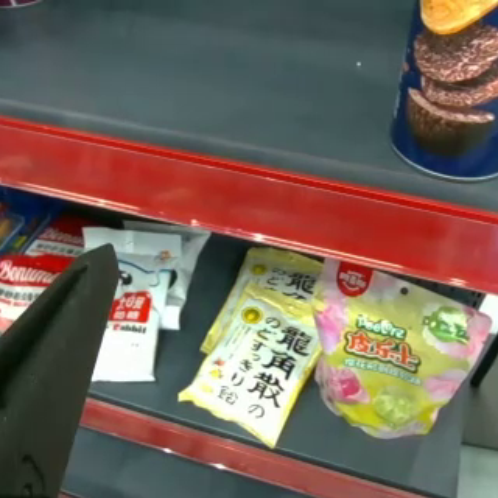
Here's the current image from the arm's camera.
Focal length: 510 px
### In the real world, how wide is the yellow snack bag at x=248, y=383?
Roughly 12.5 cm.

